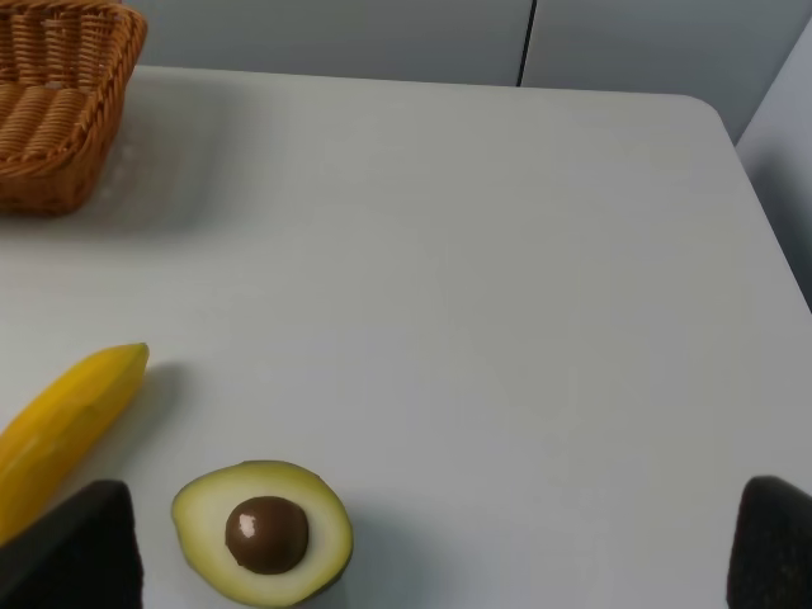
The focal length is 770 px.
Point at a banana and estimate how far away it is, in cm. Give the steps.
Pixel: (64, 425)
Endpoints: (26, 407), (84, 453)
Apparent size = √((84 − 26)² + (453 − 407)²) = 74 px
Real size ≈ 3.6 cm
Depth = focal length × real size ÷ apparent size = 770 × 3.6 ÷ 74 = 37.5 cm
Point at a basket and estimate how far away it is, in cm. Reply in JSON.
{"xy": [103, 114], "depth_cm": 50.3}
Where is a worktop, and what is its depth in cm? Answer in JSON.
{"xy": [508, 319], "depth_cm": 49.3}
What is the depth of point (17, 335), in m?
0.46
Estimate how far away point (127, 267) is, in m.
0.50
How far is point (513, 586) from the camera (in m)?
0.38
